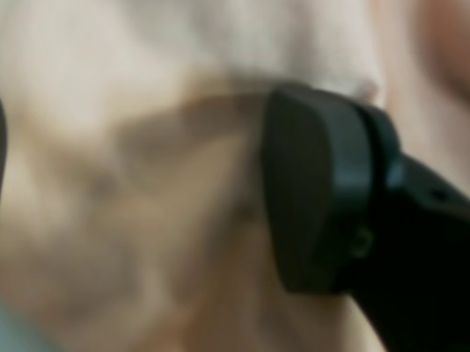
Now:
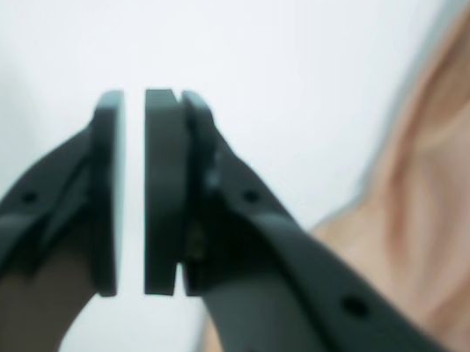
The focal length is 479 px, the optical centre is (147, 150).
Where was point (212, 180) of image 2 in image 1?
on the gripper
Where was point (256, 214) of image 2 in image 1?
on the gripper
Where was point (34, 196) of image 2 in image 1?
on the gripper
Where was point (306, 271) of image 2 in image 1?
on the gripper
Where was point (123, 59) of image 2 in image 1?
out of view
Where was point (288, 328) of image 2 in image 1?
on the gripper
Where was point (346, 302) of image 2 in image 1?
on the gripper
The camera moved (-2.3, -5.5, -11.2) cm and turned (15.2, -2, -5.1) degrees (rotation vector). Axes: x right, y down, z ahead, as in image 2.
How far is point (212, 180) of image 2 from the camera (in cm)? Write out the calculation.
Match in image 1: it moves with the camera, so can't triangulate
Depth by eye ≈ 9.0 cm
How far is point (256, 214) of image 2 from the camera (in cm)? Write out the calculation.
Match in image 1: it moves with the camera, so can't triangulate
Depth by eye ≈ 8.0 cm
